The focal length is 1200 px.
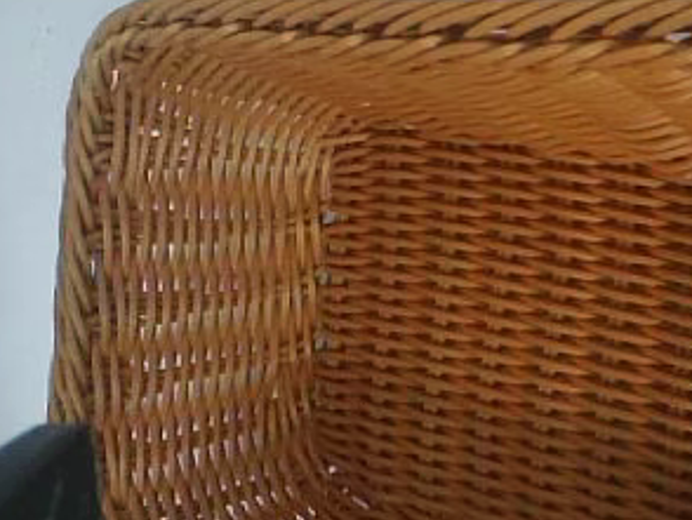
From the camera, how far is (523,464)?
343 millimetres

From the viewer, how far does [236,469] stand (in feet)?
1.25

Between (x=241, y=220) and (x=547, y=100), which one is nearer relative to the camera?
(x=547, y=100)

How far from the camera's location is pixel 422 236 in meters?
0.36

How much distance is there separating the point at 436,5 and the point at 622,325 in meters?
0.10

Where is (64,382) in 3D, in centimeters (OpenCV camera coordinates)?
(-7.6, 3.3, 35.3)

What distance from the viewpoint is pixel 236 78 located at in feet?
1.15

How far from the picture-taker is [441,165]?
0.36 metres

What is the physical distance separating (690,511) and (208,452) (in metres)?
0.14

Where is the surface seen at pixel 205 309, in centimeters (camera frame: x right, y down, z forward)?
(-4.1, 1.4, 37.0)

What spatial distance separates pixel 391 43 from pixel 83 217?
0.371 ft

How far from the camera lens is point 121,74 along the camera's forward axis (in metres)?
0.34

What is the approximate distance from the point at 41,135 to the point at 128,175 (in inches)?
7.10

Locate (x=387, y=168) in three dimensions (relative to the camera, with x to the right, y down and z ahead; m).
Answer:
(0.012, -0.028, 0.371)

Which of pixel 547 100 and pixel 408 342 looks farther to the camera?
pixel 408 342

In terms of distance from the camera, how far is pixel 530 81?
26.2cm

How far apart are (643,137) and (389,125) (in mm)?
100

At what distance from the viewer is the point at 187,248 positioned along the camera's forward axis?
1.188 feet

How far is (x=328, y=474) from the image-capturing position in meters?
0.40

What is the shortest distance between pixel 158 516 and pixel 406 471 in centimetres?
7.2
